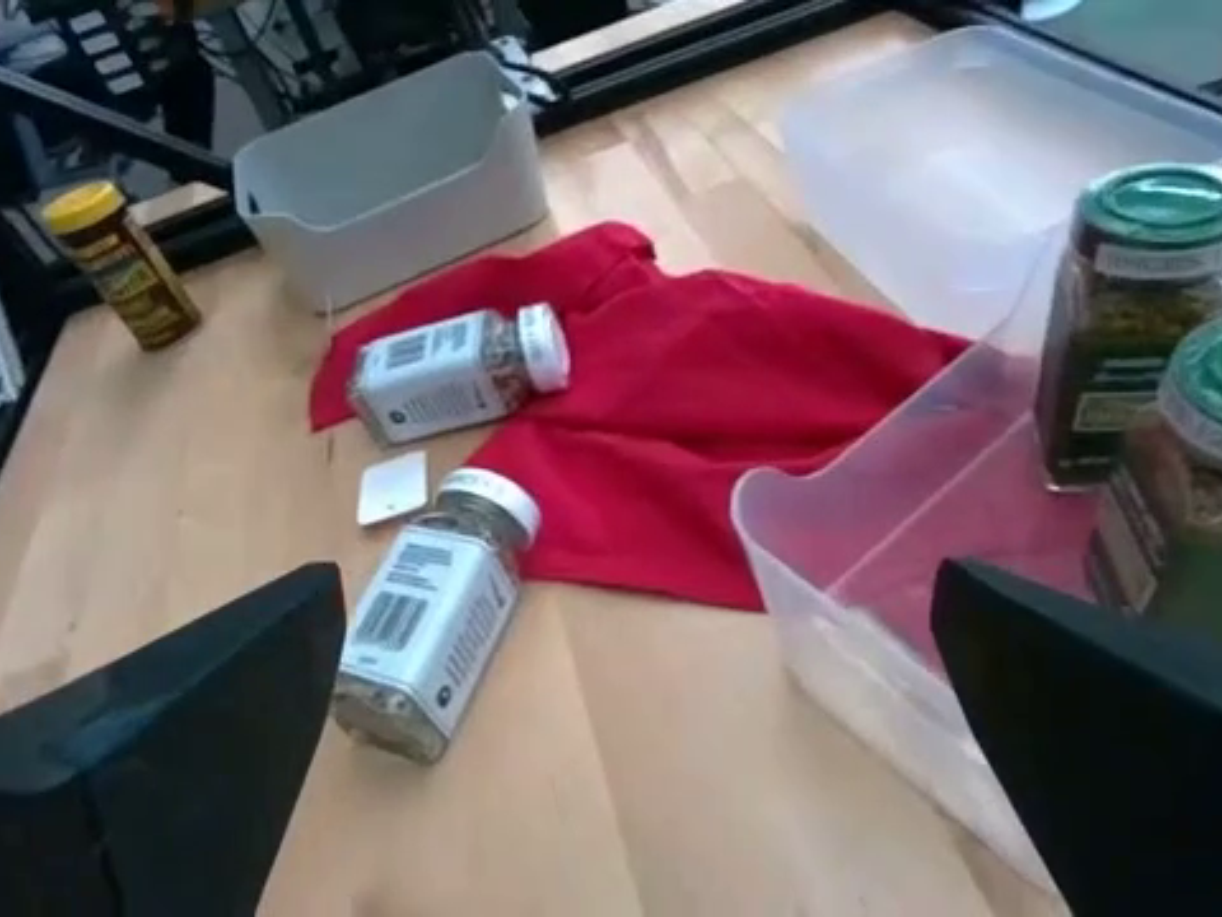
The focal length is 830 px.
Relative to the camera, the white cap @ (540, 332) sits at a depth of 15.7 in.
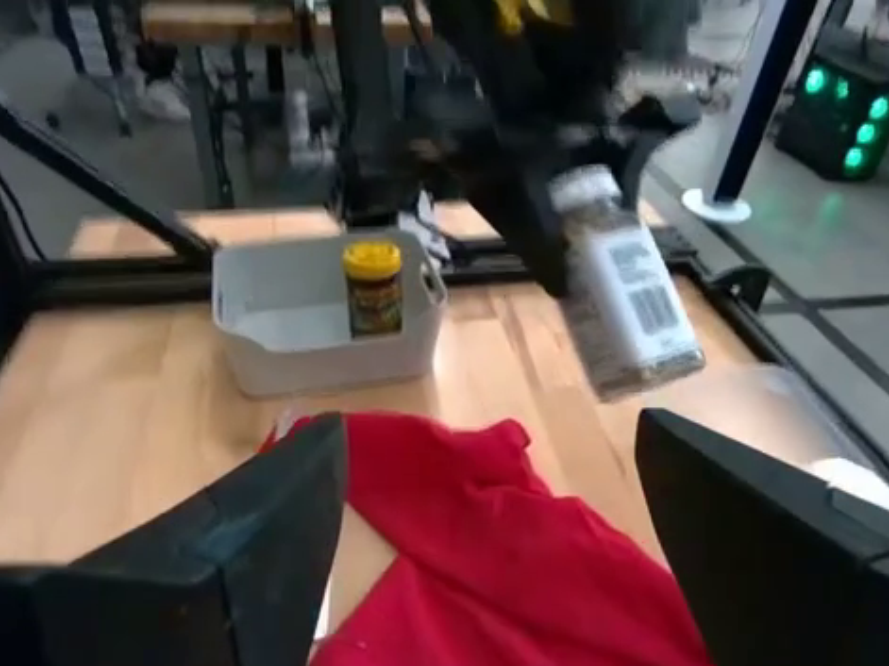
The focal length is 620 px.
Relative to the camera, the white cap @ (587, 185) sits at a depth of 11.6 in.
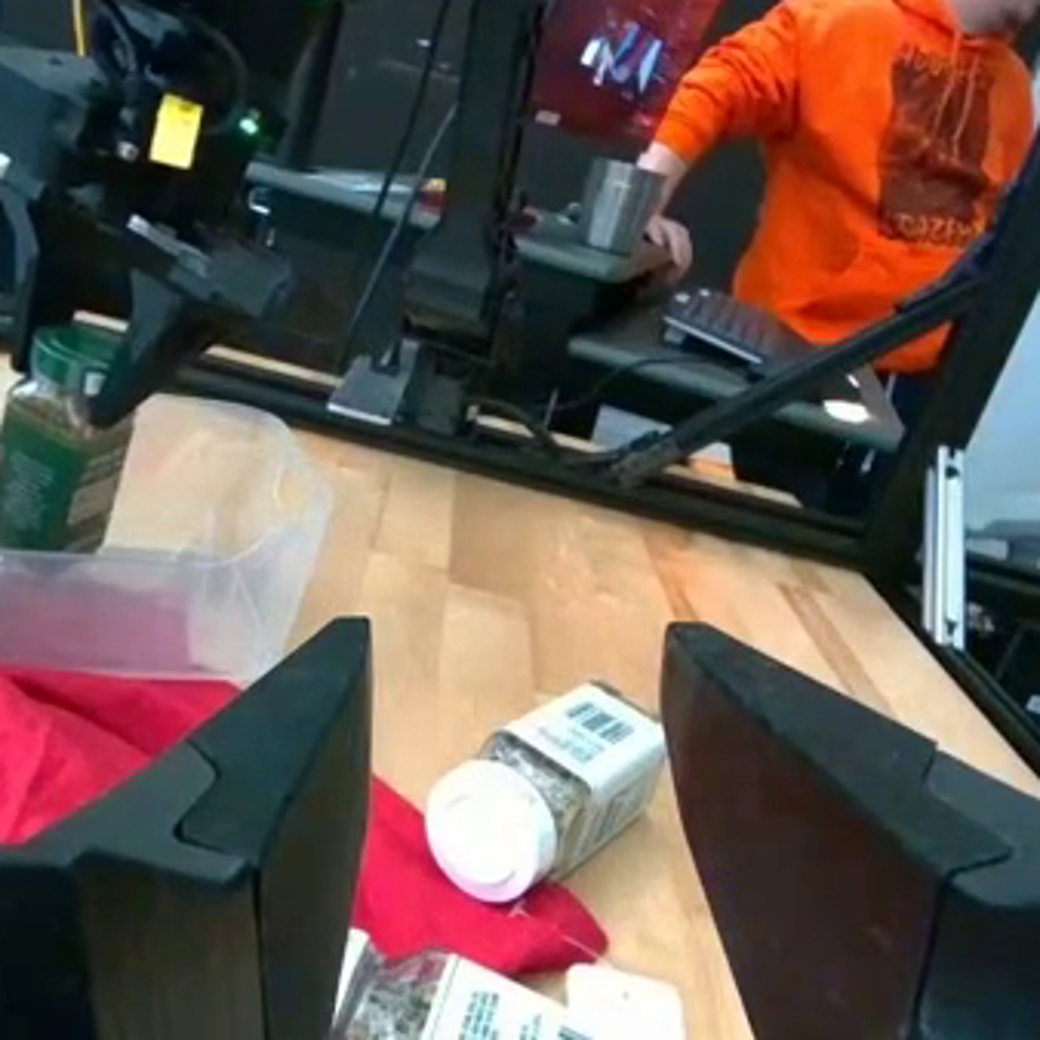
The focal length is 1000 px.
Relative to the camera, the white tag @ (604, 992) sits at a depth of 12.0 in.
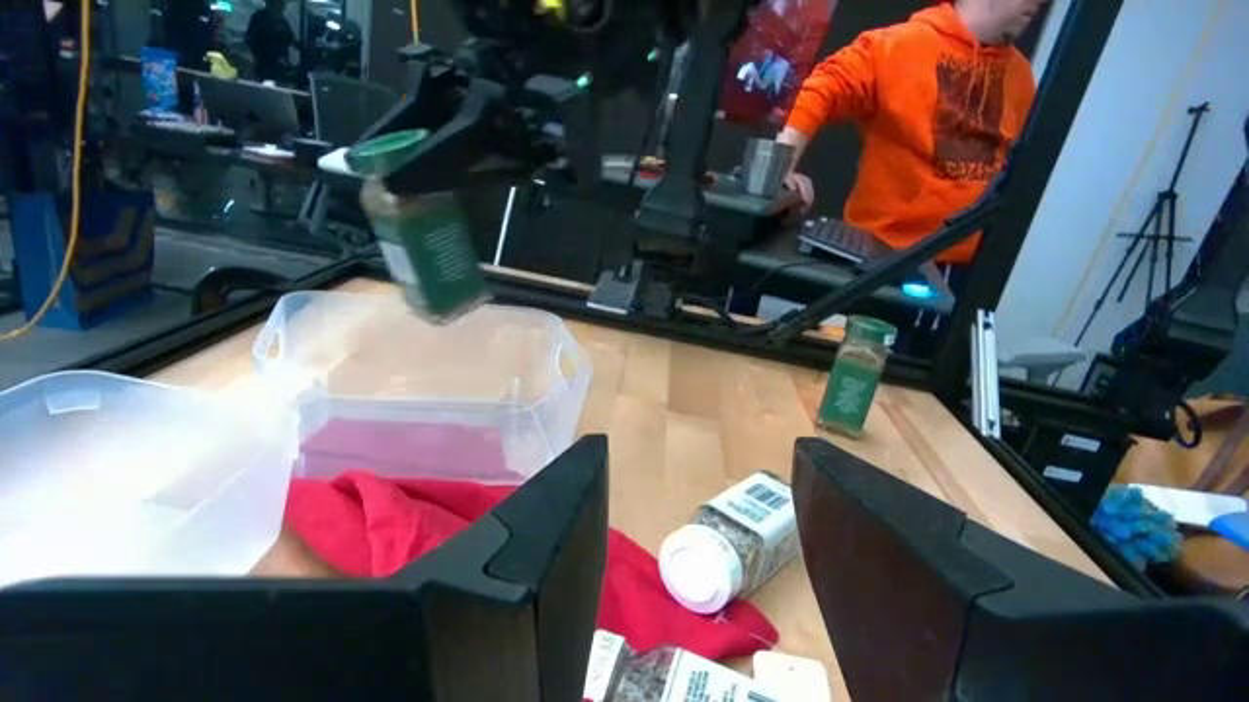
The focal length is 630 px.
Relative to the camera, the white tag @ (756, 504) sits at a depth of 14.5 in.
